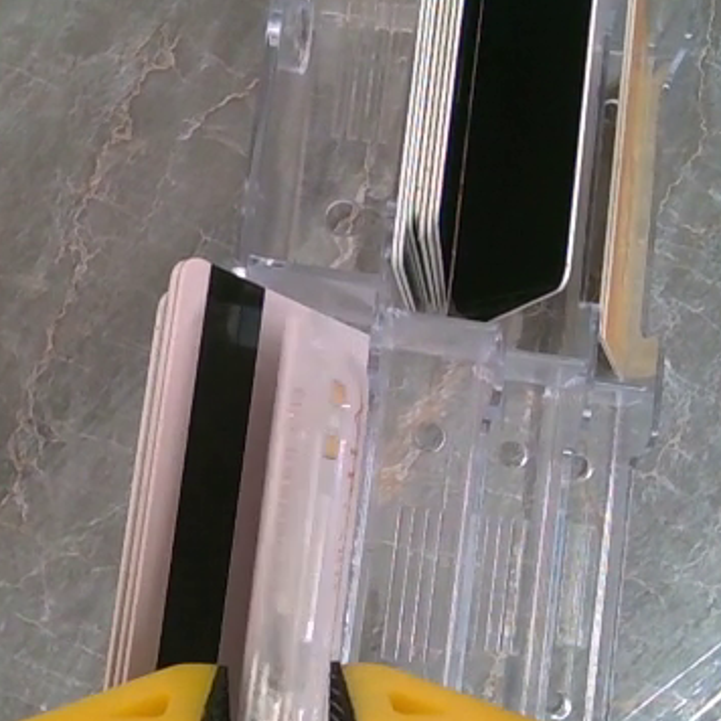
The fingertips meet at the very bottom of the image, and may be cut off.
**How far above or below the gripper's pointing line does the pale striped card located at column 209, row 505 sit in the in-hand camera? Answer in metres. Reply in plain English.**
Around 0.014 meters up, I think.

**How much more must the gripper move forward for its fingers to be level with the pale striped card located at column 209, row 505? Answer in metres. Reply in plain English.**
0.020 meters forward.

